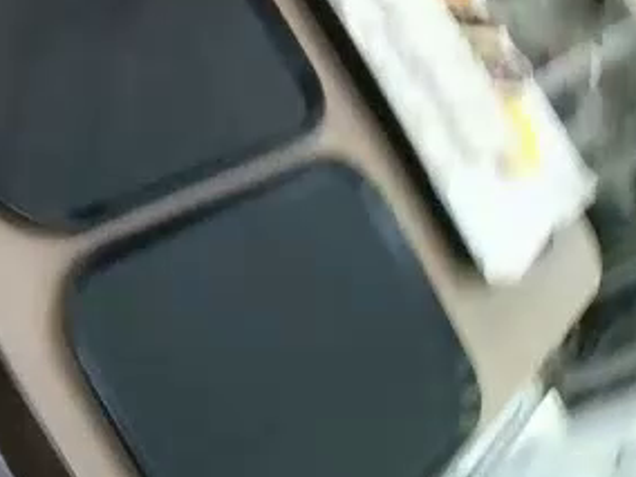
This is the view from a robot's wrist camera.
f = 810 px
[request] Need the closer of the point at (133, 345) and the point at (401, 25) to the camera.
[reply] The point at (133, 345)
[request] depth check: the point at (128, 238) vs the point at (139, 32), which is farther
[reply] The point at (139, 32)
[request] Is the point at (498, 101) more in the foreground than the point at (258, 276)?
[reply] No
